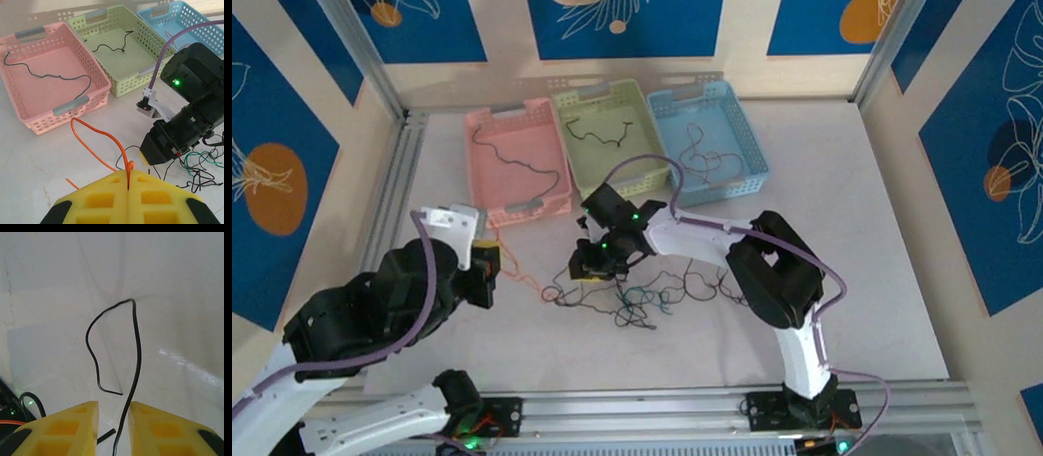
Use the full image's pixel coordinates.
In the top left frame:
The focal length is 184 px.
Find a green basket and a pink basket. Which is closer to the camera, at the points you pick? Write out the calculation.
Green basket: at (126, 86), depth ≈ 48.3 cm
Pink basket: at (47, 122), depth ≈ 40.7 cm
Compare the depths: 40.7 < 48.3
Closer to the camera: pink basket
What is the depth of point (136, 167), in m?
0.410
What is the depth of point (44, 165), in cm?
39.9
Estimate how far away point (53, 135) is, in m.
0.437
